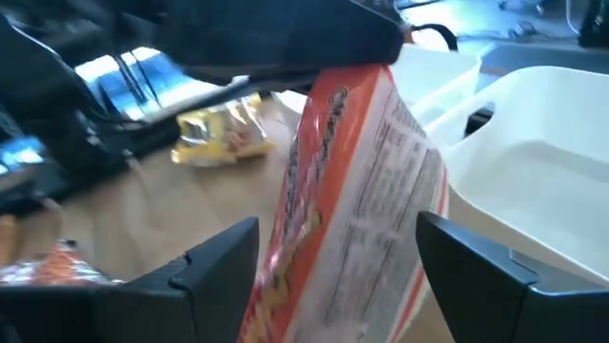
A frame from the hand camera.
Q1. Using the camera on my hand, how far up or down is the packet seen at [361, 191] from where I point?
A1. Up: 0.5 inches.

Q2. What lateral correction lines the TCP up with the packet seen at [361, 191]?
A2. Right: 0.3 inches.

